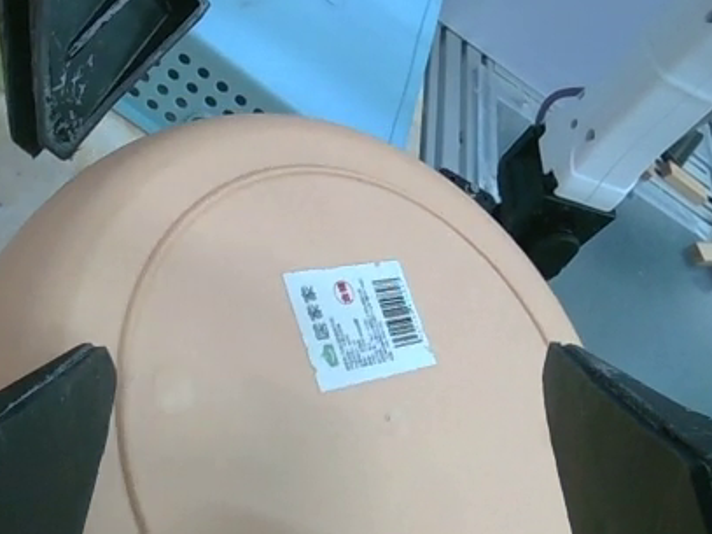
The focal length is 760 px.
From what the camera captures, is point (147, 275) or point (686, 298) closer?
point (147, 275)

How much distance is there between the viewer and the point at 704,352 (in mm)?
846

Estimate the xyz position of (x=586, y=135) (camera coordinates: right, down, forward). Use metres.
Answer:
(0.148, -0.084, 0.492)

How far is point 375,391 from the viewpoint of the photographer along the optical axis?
0.20 metres

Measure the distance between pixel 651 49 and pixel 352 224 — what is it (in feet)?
1.01

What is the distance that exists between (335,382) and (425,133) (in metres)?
0.55

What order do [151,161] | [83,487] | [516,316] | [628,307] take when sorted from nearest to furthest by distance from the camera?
1. [83,487]
2. [151,161]
3. [516,316]
4. [628,307]

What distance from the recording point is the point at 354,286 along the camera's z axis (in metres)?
0.21

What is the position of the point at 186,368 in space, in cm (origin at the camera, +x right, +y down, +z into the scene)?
(-3.8, 2.3, 16.9)

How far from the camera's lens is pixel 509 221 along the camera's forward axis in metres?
0.55

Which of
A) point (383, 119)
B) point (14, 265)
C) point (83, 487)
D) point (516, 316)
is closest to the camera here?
point (83, 487)

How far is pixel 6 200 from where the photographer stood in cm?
43.2

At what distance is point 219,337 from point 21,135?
0.495 ft

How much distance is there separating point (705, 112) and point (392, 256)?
31.4 centimetres

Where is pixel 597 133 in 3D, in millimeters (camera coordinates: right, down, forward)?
(152, -84, 483)

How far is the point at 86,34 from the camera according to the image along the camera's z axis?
0.27 m

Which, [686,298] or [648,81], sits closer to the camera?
[648,81]

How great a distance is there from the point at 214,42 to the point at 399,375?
1.089 feet

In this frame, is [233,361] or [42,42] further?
[42,42]

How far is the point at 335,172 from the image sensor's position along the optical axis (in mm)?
226

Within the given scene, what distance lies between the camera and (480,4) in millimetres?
806

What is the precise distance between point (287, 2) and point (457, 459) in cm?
41.7

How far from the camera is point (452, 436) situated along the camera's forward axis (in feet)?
0.68
